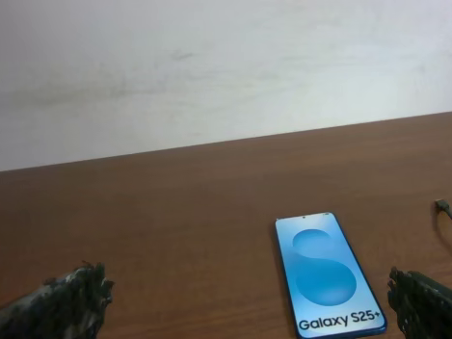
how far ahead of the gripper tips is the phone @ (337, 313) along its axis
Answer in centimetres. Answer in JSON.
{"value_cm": 11.8}
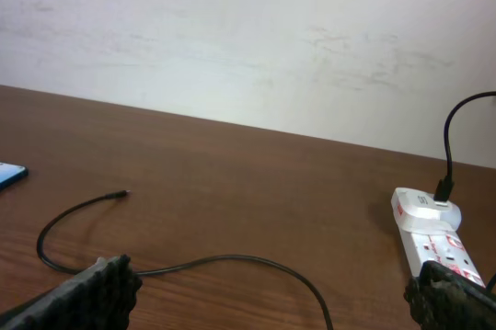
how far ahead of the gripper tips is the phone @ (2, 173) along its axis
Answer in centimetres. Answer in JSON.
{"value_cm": 26.3}
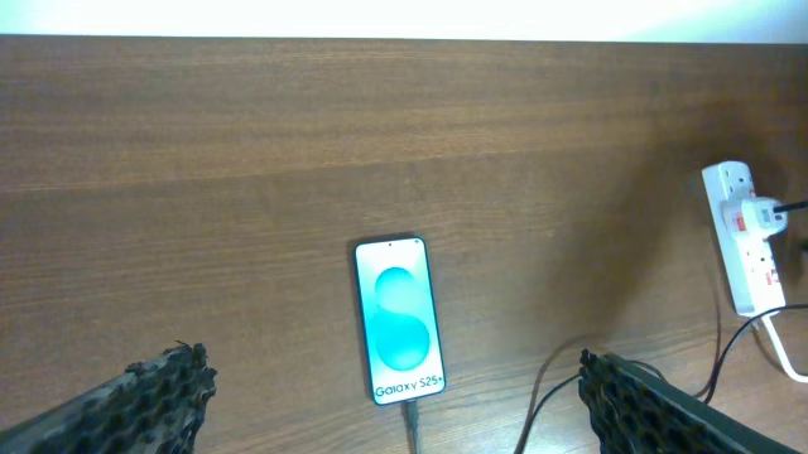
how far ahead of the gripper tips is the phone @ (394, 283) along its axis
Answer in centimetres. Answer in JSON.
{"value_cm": 27.7}
